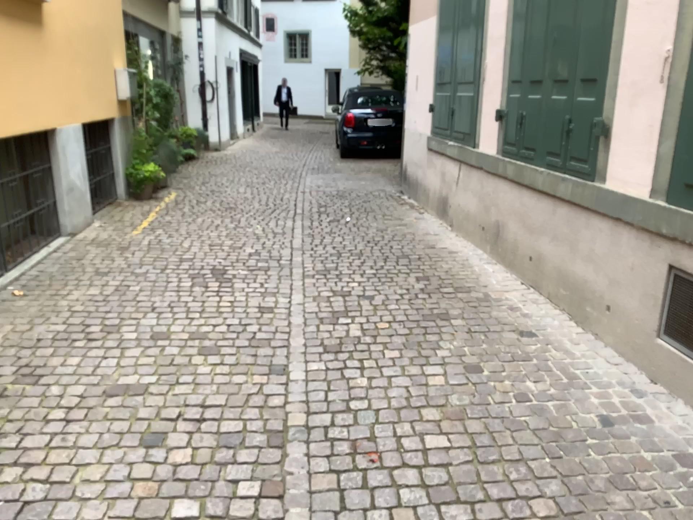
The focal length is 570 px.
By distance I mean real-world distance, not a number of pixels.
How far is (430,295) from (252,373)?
1.60 metres

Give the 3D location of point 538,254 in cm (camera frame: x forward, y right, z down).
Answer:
(402, 140, -4)

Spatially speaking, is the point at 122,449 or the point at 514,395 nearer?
the point at 122,449

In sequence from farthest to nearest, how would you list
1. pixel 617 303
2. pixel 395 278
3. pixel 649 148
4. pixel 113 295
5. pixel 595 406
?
pixel 395 278 → pixel 113 295 → pixel 617 303 → pixel 649 148 → pixel 595 406

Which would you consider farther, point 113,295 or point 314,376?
point 113,295

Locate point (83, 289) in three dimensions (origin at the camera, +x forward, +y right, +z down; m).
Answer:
(4.13, -1.87, 0.21)

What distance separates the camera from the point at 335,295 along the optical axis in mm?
4094

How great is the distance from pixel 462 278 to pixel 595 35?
193 cm

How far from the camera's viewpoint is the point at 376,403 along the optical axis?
2.69 m

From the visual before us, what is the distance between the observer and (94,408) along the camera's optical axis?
2611 mm

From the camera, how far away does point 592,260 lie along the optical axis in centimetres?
333

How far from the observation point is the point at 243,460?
7.50ft

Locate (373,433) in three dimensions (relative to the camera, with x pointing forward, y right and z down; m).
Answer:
(2.46, 0.14, 0.75)

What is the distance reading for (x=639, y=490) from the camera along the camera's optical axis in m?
2.06

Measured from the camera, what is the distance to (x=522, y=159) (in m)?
4.25

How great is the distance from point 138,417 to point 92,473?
41cm

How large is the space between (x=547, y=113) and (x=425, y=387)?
2.13 meters

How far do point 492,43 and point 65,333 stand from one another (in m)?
4.07

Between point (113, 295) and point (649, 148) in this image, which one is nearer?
point (649, 148)

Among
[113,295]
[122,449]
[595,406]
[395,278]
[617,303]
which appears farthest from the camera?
[395,278]

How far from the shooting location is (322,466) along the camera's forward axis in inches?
89.2

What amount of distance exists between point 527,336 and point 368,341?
0.95 m

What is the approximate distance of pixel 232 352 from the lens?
3.21 meters
